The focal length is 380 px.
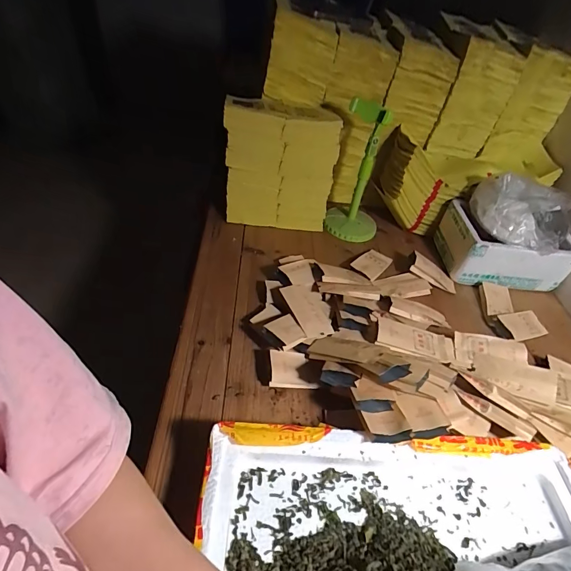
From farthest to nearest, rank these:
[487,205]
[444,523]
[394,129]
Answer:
[394,129] → [487,205] → [444,523]

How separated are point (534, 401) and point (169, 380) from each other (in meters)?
0.523

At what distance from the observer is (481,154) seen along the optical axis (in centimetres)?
92.3

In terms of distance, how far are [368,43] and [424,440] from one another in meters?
0.791

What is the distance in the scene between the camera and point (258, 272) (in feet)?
2.413

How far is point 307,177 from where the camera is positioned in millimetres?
801

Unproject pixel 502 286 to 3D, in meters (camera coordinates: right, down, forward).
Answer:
(0.452, 0.003, 0.790)

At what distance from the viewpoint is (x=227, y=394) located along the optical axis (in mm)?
545

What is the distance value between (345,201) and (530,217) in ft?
1.426

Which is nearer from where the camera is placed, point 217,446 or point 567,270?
point 217,446

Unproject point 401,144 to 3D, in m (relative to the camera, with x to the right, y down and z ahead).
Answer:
(0.257, -0.311, 0.838)

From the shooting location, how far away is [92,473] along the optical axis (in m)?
0.300

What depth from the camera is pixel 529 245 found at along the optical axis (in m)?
0.735

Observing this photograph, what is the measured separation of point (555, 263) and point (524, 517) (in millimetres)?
511

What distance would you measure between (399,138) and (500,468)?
0.673 meters

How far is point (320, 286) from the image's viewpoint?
69.9 centimetres

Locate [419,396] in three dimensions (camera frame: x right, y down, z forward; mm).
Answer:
(176, 145, 498)

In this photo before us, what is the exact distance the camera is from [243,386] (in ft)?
1.824

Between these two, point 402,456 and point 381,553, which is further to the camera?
point 402,456

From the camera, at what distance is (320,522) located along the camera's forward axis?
0.420 meters

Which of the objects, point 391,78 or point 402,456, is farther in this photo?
point 391,78

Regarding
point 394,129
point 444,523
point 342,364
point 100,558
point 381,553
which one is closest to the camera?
point 100,558

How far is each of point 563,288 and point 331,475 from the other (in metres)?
0.650
